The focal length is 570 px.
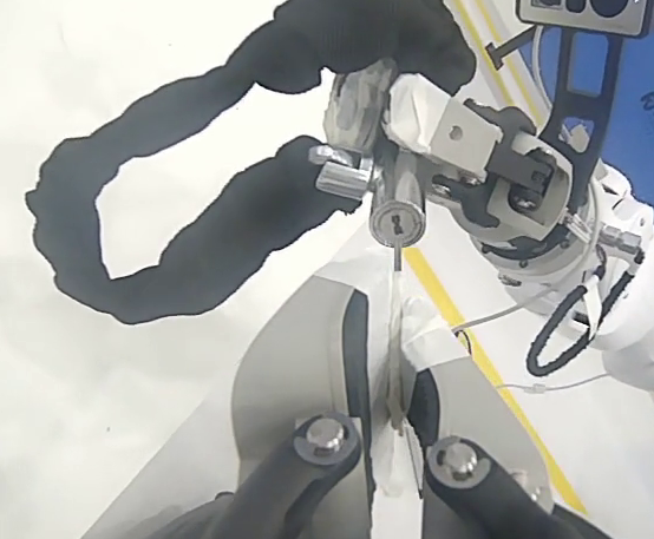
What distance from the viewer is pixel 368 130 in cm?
19.6

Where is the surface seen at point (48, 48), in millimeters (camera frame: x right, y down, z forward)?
(-221, -176, 486)

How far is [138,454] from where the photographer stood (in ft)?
1.425

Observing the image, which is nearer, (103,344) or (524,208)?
(524,208)

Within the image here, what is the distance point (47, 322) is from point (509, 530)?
410mm

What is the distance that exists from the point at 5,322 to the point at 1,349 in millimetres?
19

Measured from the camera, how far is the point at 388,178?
192 mm

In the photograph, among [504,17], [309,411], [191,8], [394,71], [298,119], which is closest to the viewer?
[309,411]

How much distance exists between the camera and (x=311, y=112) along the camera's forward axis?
28.54 inches

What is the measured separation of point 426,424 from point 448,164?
0.122 meters

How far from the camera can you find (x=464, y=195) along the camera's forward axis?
23.0cm

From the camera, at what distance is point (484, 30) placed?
302.8 centimetres

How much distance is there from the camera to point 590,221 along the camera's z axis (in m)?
0.290

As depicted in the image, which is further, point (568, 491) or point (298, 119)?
point (568, 491)

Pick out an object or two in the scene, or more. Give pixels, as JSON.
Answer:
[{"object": "lock", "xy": [393, 210]}]

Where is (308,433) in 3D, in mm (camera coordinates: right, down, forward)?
(-3, 26, 89)

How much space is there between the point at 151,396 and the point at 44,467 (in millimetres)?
93

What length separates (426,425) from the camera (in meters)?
0.104
